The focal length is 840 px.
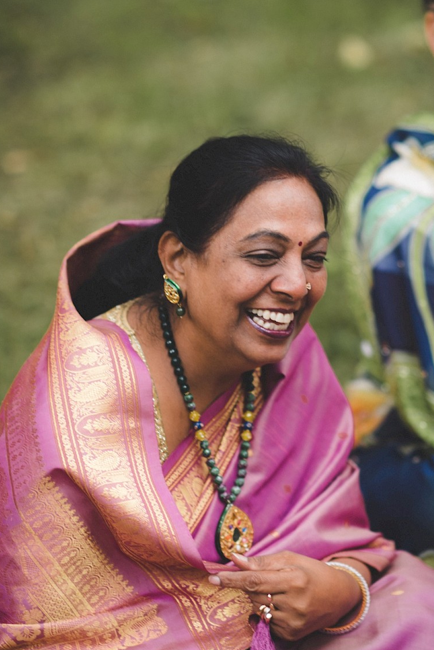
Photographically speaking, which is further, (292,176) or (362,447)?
(362,447)

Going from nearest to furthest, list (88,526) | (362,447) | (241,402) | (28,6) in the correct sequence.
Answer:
(88,526)
(241,402)
(362,447)
(28,6)

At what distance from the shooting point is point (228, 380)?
98.2 inches

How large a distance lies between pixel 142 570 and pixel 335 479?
0.75 m

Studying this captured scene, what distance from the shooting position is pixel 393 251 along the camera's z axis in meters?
3.17

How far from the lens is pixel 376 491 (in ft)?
10.2

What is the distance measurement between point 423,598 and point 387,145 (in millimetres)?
1854

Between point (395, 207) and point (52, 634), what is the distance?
199cm

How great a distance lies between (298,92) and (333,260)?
7.24 ft

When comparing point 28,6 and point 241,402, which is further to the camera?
point 28,6

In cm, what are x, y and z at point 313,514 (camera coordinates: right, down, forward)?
(29, 57, 252)

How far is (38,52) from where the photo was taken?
7.60m

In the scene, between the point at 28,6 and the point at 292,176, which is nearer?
the point at 292,176

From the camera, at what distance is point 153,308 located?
2.48 metres

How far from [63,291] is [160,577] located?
821 mm

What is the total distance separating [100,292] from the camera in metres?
2.62

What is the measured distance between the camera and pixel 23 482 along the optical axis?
7.01 ft

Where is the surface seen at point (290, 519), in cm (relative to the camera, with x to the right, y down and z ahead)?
(22, 58, 250)

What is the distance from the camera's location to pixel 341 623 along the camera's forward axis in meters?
2.44

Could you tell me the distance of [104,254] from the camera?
8.76ft

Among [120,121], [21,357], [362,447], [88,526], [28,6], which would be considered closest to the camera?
[88,526]

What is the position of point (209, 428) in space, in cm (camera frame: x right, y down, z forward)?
(-2, 30, 245)

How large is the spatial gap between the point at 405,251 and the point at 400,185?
0.98ft
